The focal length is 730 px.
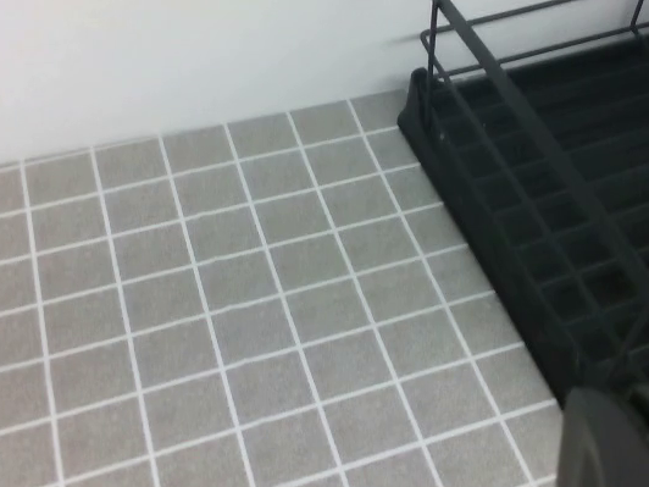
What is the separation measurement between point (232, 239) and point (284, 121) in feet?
0.392

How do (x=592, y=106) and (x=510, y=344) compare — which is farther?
(x=592, y=106)

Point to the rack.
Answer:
[581,170]

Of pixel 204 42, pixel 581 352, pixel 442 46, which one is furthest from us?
pixel 442 46

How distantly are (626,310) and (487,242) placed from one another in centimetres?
9.3

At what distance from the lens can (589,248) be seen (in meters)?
0.479

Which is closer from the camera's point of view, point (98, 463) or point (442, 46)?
point (98, 463)

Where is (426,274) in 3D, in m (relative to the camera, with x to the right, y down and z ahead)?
(0.068, 0.020, 0.487)

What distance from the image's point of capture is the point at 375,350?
0.452 metres

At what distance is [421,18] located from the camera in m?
0.540

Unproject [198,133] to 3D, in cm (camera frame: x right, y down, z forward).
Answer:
(-9.6, -8.4, 56.4)

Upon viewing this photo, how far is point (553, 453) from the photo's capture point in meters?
0.412

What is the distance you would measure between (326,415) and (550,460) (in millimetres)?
127

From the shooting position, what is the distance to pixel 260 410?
1.405 feet

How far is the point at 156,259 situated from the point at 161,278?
17 millimetres

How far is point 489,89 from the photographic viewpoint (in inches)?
22.02

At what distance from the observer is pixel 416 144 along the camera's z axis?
546 millimetres

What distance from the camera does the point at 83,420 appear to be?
1.396 feet
